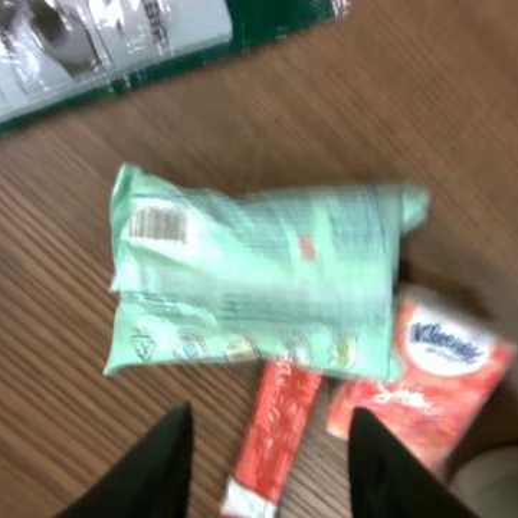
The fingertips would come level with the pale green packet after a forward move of 8.2 cm.
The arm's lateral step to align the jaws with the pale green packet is 0.5 cm to the left.
